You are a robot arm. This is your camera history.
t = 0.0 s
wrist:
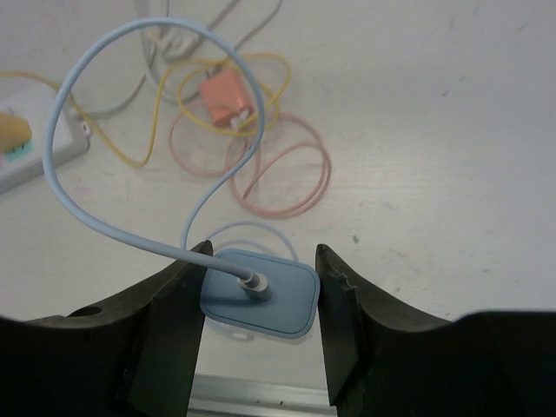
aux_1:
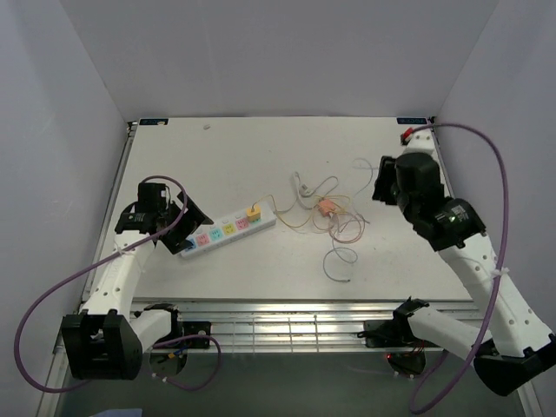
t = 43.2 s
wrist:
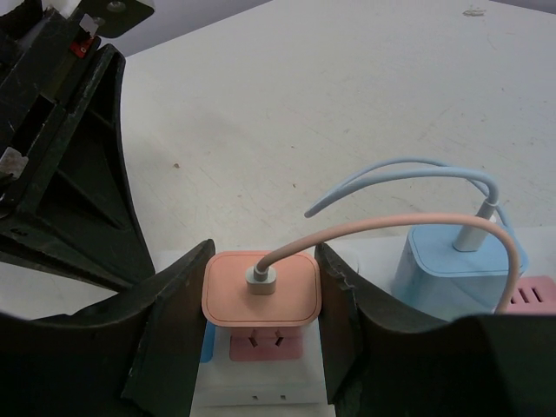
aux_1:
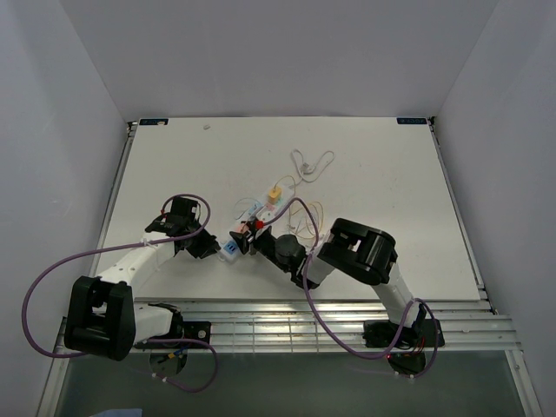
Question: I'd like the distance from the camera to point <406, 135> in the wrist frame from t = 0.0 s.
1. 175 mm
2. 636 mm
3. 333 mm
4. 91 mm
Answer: 3. 333 mm

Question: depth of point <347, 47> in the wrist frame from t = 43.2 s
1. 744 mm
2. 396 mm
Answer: 2. 396 mm

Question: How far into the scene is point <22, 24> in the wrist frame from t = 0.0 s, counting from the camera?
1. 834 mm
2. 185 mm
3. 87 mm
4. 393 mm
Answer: 4. 393 mm

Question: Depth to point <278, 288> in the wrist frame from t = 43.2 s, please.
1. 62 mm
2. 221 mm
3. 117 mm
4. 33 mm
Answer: 3. 117 mm

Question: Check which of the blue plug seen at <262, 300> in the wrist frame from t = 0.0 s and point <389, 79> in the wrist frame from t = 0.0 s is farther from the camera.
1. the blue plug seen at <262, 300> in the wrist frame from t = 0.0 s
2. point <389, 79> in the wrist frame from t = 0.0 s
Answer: 2. point <389, 79> in the wrist frame from t = 0.0 s

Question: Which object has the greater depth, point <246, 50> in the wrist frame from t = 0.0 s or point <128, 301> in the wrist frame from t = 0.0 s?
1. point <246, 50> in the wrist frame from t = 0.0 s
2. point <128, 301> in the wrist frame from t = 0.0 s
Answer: 1. point <246, 50> in the wrist frame from t = 0.0 s

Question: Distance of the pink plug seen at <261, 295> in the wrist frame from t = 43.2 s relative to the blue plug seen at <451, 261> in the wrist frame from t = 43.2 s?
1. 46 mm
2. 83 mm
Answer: 2. 83 mm

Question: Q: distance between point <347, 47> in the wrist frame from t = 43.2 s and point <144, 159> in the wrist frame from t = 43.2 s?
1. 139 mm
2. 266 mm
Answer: 2. 266 mm

